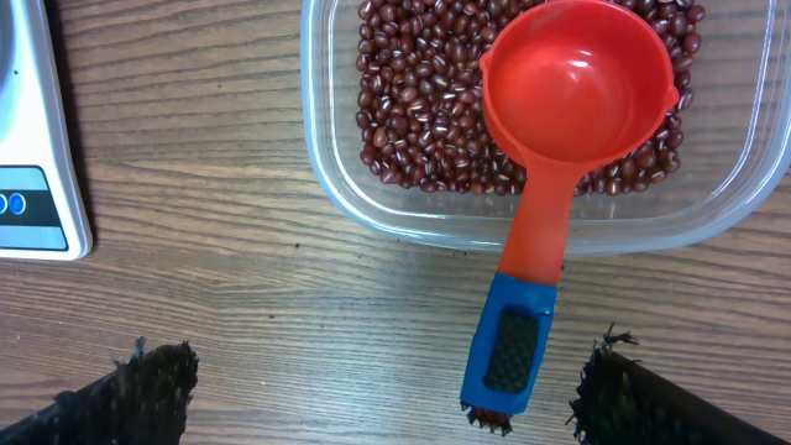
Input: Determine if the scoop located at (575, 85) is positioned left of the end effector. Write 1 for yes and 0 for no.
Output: 0
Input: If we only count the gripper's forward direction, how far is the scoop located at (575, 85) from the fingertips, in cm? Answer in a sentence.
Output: The remaining forward travel before the fingers are even with the scoop located at (575, 85) is 9.5 centimetres.
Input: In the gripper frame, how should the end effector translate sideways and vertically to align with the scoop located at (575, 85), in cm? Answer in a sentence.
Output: The in-plane displacement from the gripper axis to the scoop located at (575, 85) amounts to 7.2 centimetres to the right and 5.4 centimetres up.
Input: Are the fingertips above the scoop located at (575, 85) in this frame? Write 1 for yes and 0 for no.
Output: 0.
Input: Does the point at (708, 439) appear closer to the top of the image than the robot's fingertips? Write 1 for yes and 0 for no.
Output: 0.
